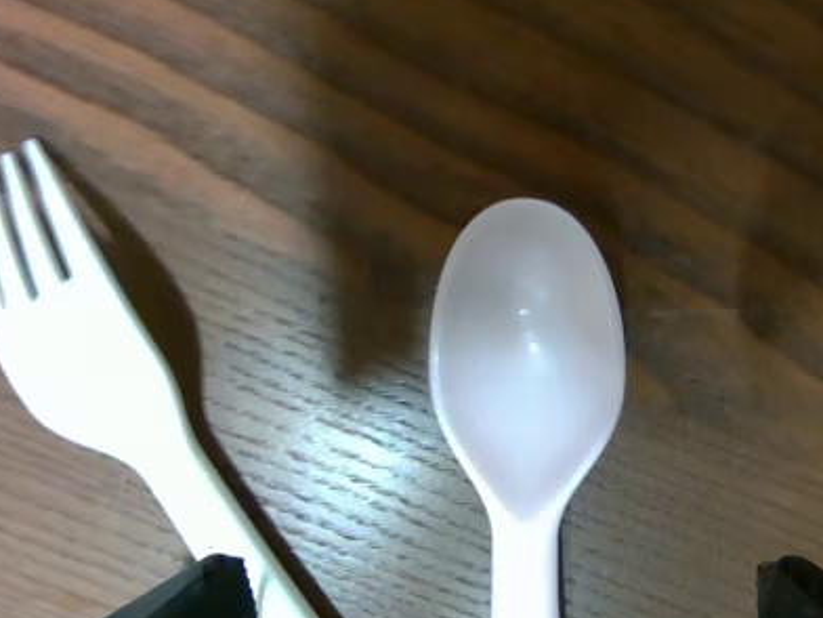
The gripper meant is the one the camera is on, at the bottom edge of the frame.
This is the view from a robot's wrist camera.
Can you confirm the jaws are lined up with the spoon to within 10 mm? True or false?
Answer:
false
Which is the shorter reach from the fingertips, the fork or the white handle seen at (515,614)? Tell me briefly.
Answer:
The answer is the white handle.
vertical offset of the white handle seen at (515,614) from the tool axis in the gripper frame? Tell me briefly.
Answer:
The gripper should go 37 mm down.
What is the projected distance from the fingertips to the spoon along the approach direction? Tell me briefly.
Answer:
That'd be 36 mm.
